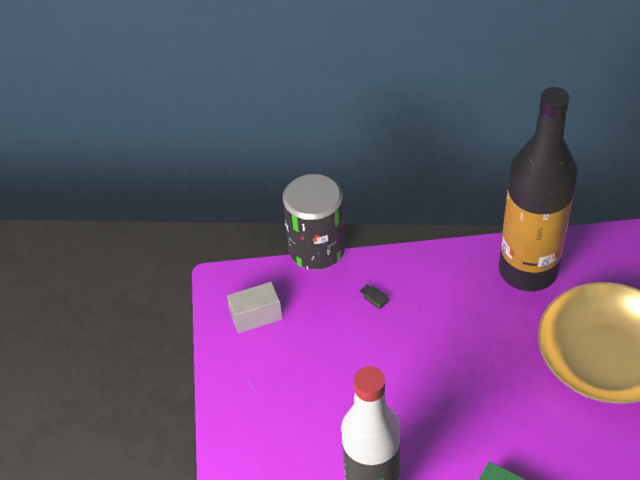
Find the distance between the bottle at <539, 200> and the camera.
1.29 m.
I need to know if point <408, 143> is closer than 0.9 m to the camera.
No.
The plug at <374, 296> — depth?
1.42 m.
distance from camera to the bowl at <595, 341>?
1.37 m.
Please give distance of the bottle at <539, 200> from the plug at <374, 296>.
0.25 m.
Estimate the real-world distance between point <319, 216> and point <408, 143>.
0.49 m.
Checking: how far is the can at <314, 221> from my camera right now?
1.38 m.
